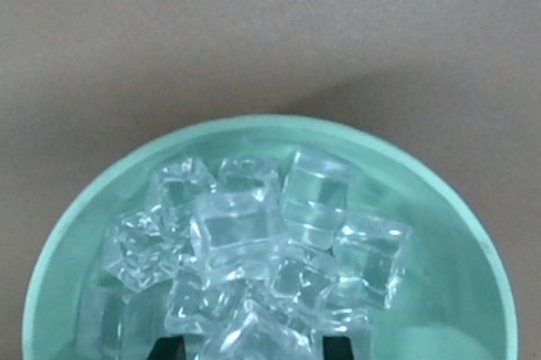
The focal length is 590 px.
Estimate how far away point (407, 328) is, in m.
0.196
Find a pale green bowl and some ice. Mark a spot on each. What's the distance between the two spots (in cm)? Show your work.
Pale green bowl: pixel (448, 333), depth ≈ 18.5 cm
Ice: pixel (320, 177), depth ≈ 17.7 cm
Difference in the image plane ≈ 6.4 cm
Depth difference = 18.5 - 17.7 = 0.8 cm
Total distance = √(difference in the image plane² + depth difference²) = √(6.4² + 0.8²) = 6.4 cm
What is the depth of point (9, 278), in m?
0.214
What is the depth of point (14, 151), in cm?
20.5
